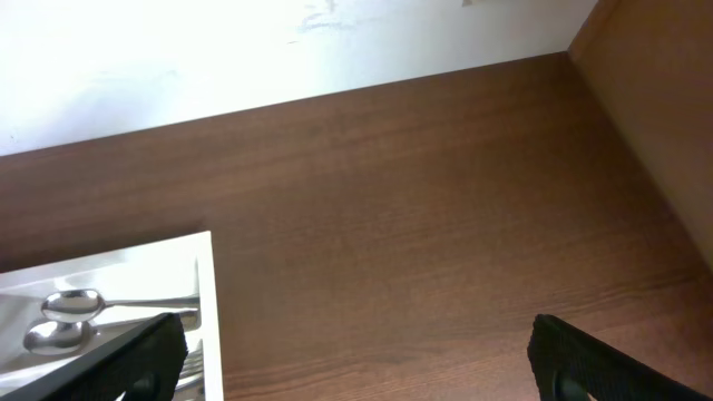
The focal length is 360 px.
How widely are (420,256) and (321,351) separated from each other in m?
0.173

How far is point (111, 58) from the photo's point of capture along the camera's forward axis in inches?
17.80

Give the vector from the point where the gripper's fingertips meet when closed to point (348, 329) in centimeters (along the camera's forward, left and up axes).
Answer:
(34.8, 0.6, -12.5)

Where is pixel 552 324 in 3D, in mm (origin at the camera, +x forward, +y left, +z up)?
(85, -47, -30)

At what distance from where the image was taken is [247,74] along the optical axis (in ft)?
1.719

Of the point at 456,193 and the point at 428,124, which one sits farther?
the point at 428,124

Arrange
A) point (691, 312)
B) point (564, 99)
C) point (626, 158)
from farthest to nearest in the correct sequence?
point (564, 99) > point (626, 158) > point (691, 312)

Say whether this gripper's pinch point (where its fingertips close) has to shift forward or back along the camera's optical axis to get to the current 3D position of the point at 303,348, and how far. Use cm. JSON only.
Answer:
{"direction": "forward", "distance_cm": 33.9}

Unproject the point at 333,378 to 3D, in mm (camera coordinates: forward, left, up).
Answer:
(419, 23, -208)

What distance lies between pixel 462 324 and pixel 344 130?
1.070 ft

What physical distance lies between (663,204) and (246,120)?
2.072 ft

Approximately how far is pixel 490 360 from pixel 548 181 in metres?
0.271

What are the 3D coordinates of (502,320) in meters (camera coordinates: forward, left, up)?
(0.445, -0.185, -0.150)

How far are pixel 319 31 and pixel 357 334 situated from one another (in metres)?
0.399

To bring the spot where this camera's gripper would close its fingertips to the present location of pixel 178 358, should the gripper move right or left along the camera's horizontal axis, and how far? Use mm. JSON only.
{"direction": "left", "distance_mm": 45}

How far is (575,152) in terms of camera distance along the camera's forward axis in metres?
0.549

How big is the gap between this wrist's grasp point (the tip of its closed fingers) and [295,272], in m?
0.391

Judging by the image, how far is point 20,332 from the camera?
43.1 cm

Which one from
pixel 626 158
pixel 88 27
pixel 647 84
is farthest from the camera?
pixel 626 158

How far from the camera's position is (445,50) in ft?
1.879

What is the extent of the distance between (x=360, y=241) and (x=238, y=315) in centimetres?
18.1

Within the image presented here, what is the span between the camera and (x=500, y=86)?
1.989ft

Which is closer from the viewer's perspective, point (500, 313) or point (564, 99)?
point (500, 313)

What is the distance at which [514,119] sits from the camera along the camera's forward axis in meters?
0.576

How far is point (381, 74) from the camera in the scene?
589 mm

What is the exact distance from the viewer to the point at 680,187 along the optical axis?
0.493 m

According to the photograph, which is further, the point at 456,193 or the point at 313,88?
the point at 313,88
